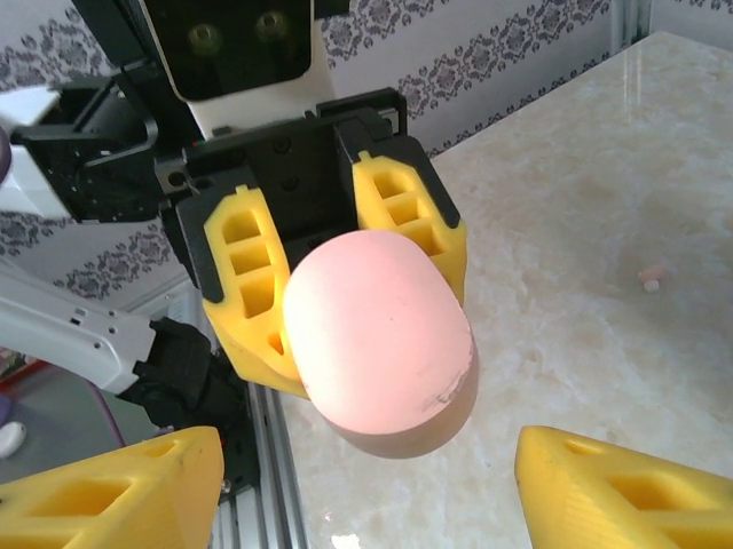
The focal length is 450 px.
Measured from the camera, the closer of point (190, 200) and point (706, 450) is point (190, 200).
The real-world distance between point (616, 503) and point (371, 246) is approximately 3 inches.
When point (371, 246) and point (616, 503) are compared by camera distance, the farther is point (371, 246).
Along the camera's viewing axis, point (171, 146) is 9 inches out.
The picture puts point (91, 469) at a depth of 3 inches.
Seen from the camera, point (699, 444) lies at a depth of 13 inches.
